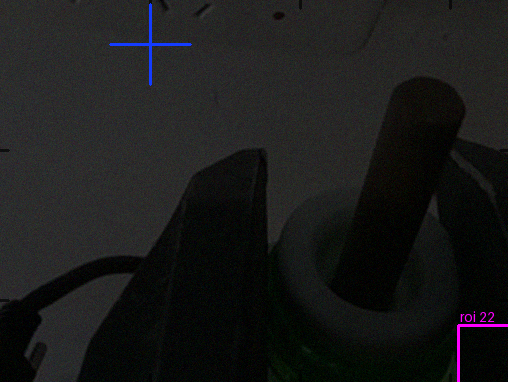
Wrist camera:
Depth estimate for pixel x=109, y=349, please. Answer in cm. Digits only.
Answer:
7.0
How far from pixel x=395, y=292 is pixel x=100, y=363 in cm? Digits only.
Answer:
3.4
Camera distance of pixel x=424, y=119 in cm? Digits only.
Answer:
6.9
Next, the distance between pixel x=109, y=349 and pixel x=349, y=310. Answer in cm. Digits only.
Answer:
2.6
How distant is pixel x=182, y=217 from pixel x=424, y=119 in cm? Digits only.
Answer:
2.8
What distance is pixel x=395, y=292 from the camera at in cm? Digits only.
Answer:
8.6
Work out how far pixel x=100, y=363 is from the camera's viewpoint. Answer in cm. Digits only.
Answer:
6.9
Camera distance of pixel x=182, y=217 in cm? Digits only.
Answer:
8.1
